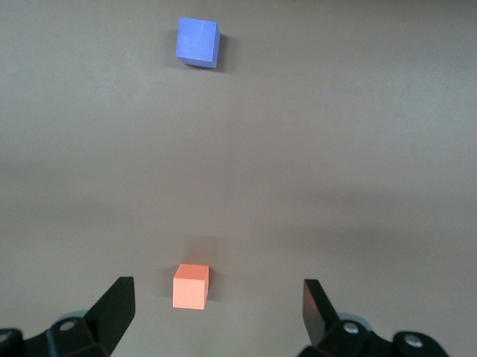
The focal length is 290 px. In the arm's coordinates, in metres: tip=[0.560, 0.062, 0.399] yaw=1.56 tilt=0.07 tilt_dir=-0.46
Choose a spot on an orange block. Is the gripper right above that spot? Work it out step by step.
Orange block: at (191, 285)
Where the gripper would land: (238, 174)
Error right in the picture ≈ -0.089 m
Error up in the picture ≈ -0.206 m
Picture right, in the arm's axes = (cos(yaw), sin(yaw)) = (cos(1.56), sin(1.56)) = (0.011, 1.000)
Picture up, in the arm's axes = (-sin(yaw), cos(yaw)) = (-1.000, 0.011)
Move = error right × picture right + error up × picture up = -0.089 × (0.011, 1.000) + (-0.206) × (-1.000, 0.011) = (0.205, -0.091) m
Target = tip + move = (0.560, 0.062) + (0.205, -0.091) = (0.765, -0.029) m
Distance to move = √(0.205² + (-0.091)²) = 0.224 m
Lined up (within 0.02 m)? 0.224 ≥ 0.02, so no
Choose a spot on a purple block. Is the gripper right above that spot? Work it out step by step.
Purple block: at (197, 42)
Where the gripper would land: (238, 174)
Error right in the picture ≈ -0.061 m
Error up in the picture ≈ 0.223 m
Picture right, in the arm's axes = (cos(yaw), sin(yaw)) = (cos(1.56), sin(1.56)) = (0.011, 1.000)
Picture up, in the arm's axes = (-sin(yaw), cos(yaw)) = (-1.000, 0.011)
Move = error right × picture right + error up × picture up = -0.061 × (0.011, 1.000) + 0.223 × (-1.000, 0.011) = (-0.224, -0.059) m
Target = tip + move = (0.560, 0.062) + (-0.224, -0.059) = (0.336, 0.003) m
Distance to move = √((-0.224)² + (-0.059)²) = 0.232 m
Lined up (within 0.02 m)? 0.232 ≥ 0.02, so no
